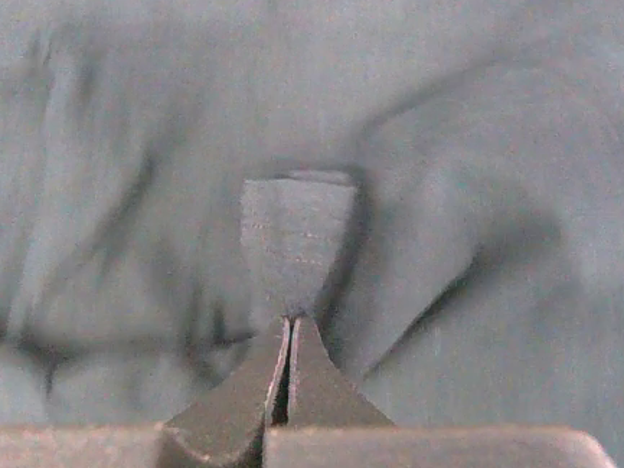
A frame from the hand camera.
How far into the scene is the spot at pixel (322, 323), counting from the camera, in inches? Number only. 7.4
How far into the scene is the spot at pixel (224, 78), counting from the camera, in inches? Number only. 6.8
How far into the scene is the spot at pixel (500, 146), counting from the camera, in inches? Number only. 7.3
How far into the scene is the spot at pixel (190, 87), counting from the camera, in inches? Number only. 6.7
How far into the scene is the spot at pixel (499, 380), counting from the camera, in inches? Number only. 8.0
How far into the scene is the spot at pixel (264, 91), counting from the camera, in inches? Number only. 6.9
